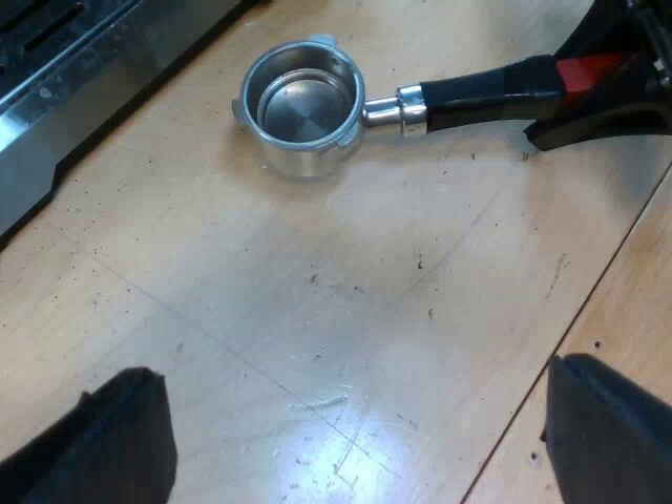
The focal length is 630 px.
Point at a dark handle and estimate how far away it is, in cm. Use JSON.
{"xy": [526, 89], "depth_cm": 31.9}
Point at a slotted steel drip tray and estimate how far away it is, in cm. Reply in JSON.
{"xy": [80, 62], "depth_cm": 29.6}
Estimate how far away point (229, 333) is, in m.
0.310
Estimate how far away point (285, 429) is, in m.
0.296
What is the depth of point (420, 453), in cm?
30.0
